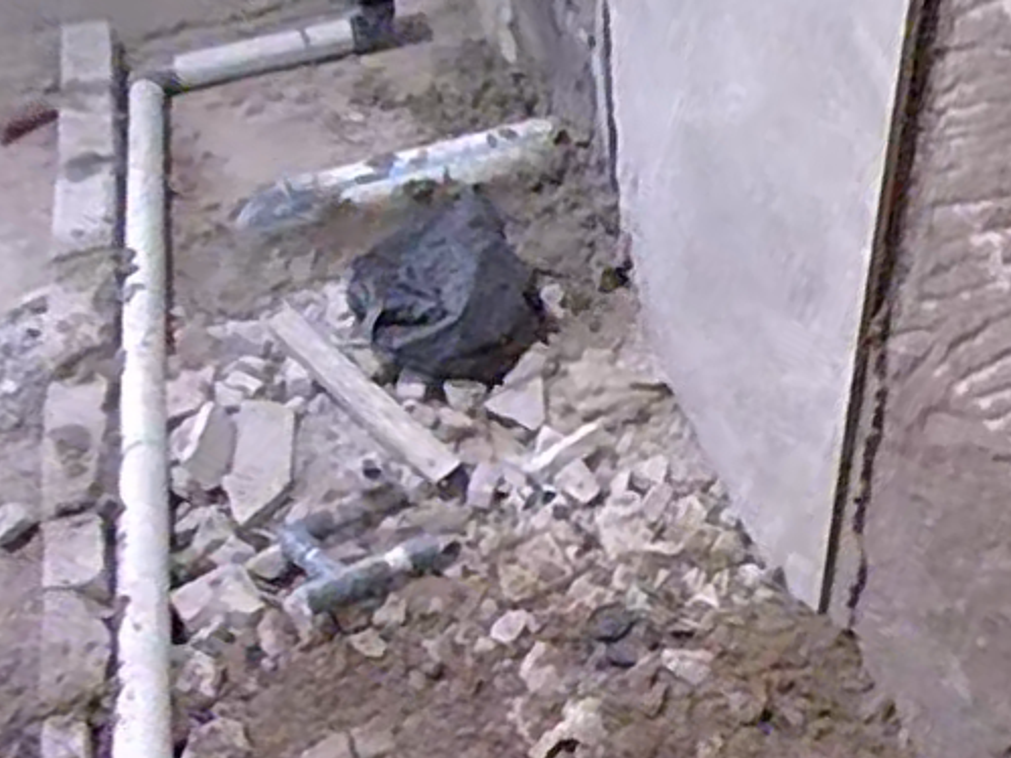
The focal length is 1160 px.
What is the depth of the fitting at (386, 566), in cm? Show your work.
Endpoints: (286, 609), (456, 539)
True size ~ 17.5 cm
Apparent size = sqrt((456 - 286)**2 + (609 - 539)**2) = 184 px
Depth = focal length * true size / apparent size = 1160 * 17.5 / 184 = 110.3 cm
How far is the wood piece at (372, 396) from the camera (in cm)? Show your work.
Endpoints: (272, 315), (449, 476)
True size ~ 26.6 cm
Apparent size = sqrt((449 - 272)**2 + (476 - 315)**2) = 239 px
Depth = focal length * true size / apparent size = 1160 * 26.6 / 239 = 129.1 cm
